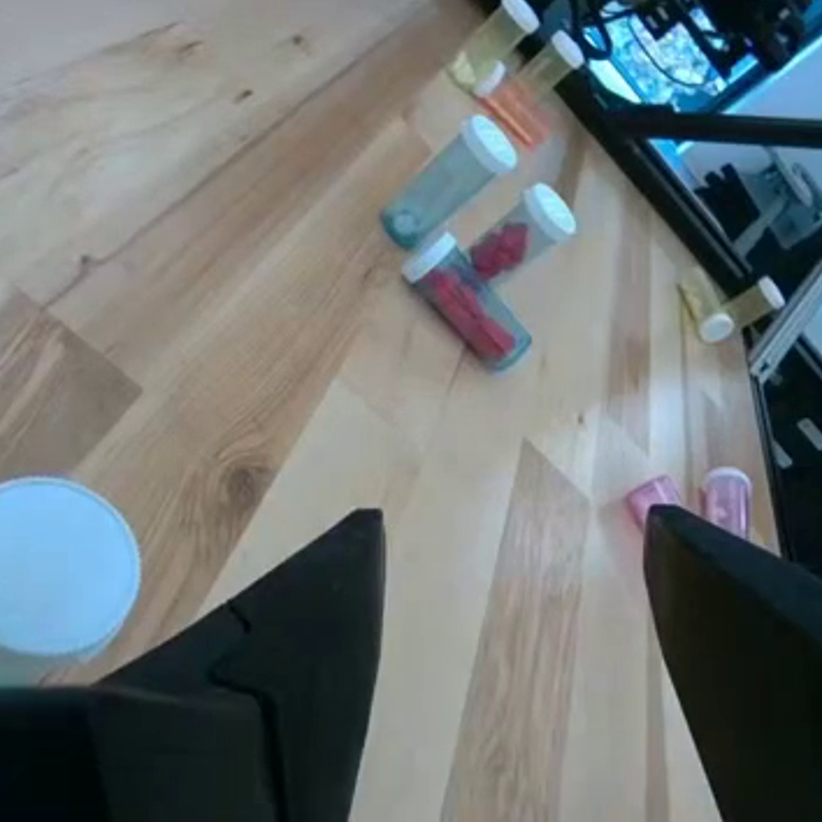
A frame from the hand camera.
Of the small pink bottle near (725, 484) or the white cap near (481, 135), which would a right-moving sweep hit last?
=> the small pink bottle
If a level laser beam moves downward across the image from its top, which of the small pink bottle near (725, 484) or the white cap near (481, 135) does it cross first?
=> the white cap
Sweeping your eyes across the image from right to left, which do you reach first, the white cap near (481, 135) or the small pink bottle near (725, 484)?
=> the small pink bottle
